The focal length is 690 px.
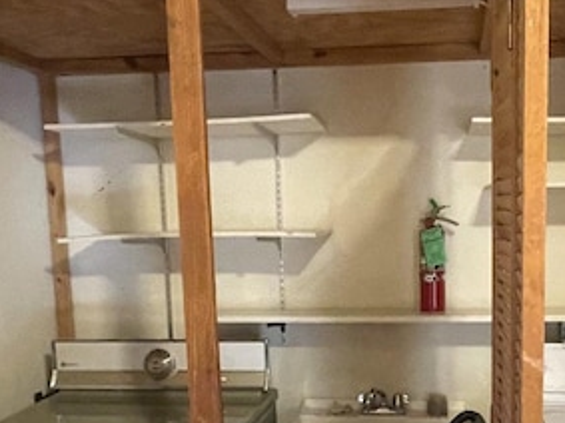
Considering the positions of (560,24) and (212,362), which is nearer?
(212,362)

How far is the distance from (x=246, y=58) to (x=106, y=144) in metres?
0.57

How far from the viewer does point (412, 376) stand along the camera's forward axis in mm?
2266

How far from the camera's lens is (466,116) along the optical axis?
224cm

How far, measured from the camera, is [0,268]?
2288mm

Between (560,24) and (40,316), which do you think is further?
(40,316)

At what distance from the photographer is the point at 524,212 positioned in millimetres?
956

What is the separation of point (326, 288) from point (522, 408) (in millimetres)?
1386

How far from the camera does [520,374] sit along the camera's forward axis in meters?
0.98

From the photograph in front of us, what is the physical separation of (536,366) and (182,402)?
56.6 inches

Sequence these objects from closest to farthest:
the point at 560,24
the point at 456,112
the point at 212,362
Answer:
the point at 212,362
the point at 560,24
the point at 456,112

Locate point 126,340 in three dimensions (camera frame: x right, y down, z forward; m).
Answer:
(-0.52, 0.44, 2.39)

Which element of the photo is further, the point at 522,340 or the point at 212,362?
the point at 212,362

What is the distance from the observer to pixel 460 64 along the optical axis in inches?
88.3

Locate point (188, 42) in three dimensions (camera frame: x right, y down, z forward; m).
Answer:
(-0.18, -0.33, 1.50)

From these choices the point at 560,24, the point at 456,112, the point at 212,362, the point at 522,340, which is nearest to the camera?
the point at 522,340

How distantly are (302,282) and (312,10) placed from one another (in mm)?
948

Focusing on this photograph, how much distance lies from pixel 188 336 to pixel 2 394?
103cm

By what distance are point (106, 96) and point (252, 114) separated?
51 centimetres

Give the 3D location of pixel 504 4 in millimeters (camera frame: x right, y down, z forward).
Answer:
(399, -366, 1245)

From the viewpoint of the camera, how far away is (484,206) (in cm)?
221

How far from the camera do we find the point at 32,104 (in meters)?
2.51

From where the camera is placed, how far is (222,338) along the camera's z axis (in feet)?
7.82
